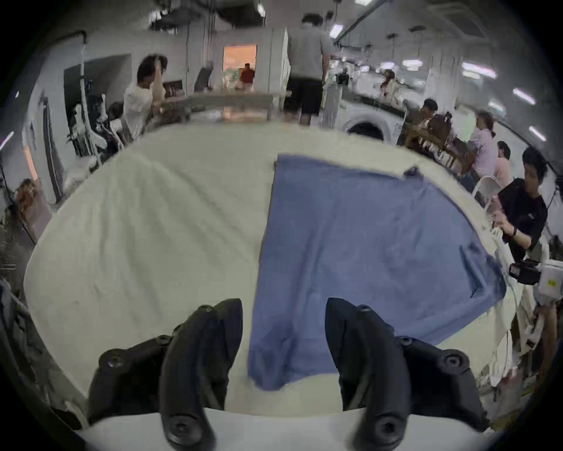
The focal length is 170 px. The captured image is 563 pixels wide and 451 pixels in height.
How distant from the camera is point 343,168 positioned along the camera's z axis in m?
0.410

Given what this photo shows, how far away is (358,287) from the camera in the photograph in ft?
0.677

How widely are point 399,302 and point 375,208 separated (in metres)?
0.197

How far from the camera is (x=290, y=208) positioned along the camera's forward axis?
0.289 m

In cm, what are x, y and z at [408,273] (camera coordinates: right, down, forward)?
(21.0, 7.9, 21.8)

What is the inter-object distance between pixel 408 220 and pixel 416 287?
0.162 metres

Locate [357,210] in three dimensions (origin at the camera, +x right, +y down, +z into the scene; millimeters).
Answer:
(149, -30, 306)

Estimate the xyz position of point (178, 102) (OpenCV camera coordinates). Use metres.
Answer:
(-0.717, -0.852, 0.800)

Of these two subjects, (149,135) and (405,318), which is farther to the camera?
(149,135)

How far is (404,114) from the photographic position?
911 mm

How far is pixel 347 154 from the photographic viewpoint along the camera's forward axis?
545mm

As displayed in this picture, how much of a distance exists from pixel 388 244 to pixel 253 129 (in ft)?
2.336

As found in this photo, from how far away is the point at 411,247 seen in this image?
252mm

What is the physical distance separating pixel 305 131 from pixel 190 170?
1.989ft

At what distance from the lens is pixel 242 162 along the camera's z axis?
1.303 feet

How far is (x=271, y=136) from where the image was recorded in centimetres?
59.5

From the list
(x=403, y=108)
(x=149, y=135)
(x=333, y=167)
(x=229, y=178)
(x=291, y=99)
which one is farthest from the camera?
(x=291, y=99)

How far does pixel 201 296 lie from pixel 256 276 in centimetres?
7.4

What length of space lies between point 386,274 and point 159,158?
0.643 metres

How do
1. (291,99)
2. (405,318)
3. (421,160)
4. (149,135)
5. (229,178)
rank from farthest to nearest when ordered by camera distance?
(291,99) → (421,160) → (149,135) → (229,178) → (405,318)

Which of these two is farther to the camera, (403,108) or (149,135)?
(403,108)

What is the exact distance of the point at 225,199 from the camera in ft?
0.954
